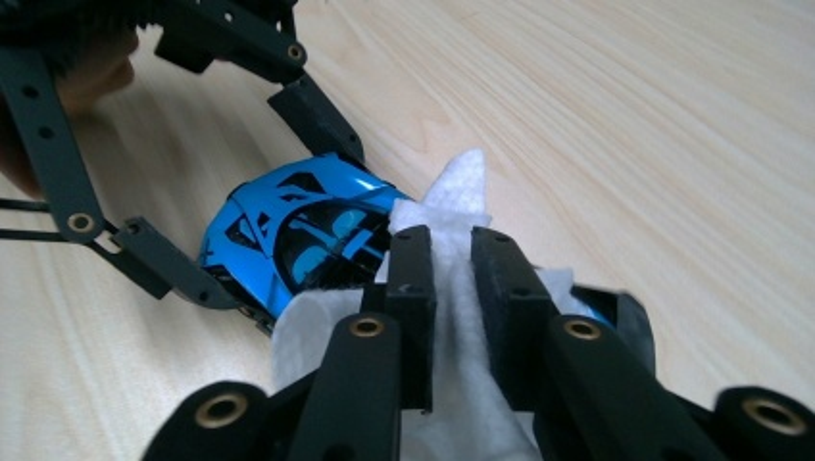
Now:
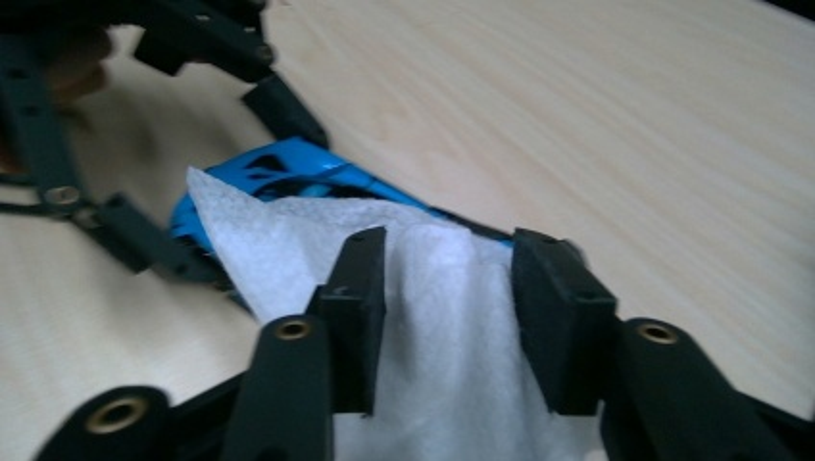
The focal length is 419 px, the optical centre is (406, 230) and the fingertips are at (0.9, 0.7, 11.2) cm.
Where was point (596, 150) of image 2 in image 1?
[659, 164]
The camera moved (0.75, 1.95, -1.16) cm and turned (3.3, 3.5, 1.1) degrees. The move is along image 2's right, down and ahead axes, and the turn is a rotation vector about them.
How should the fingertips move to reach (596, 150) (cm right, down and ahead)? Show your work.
Same point in image 1: (659, 164)
Lens distortion: small
Corrected for the turn = (659, 164) rotated by (-3.3, -3.5, -1.1) degrees = (623, 186)
Disparity in y = 186 - 150 = 36 px
Pixels from centre = 186 - 230 = -44 px
Depth = (focal length × move down - pixels from centre × move ahead) / disparity = (419 × 1.95 - (-44) × (-1.16)) / 36 = (817.05 - 51.04) / 36 = 766.01 / 36 = 21.3 cm
Right of the camera = (x - centre x) × depth / focal length = (596 - 406) × 21.3 / 419 = 9.7 cm
Down from the camera = (y - centre y) × depth / focal length = (150 - 230) × 21.3 / 419 = -4.1 cm
From the fingertips = (right, down, depth) - fingertips = (9.7, -4.1, 21.3) - (0.9, 0.7, 11.2) = (8.8, -4.8, 10.1) cm
Between the fingers? no
